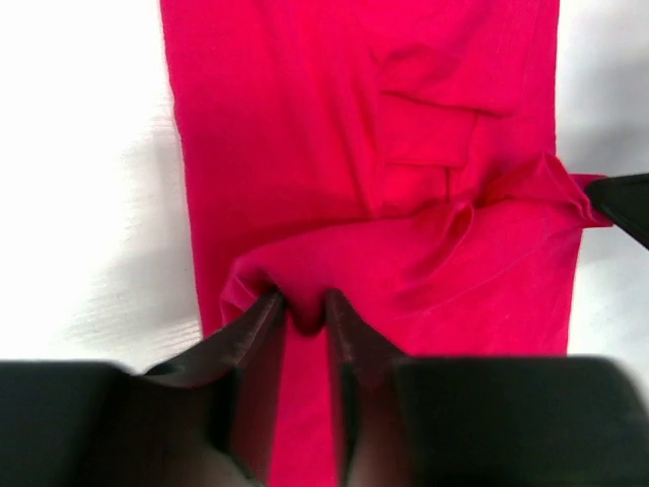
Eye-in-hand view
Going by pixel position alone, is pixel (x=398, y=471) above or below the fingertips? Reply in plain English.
In the photo, pixel (x=398, y=471) is below the fingertips.
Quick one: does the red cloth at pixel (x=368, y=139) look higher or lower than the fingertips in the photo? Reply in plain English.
In the photo, the red cloth at pixel (x=368, y=139) appears higher than the fingertips.
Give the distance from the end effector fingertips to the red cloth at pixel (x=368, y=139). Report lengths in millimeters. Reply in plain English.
Looks like 87 mm.
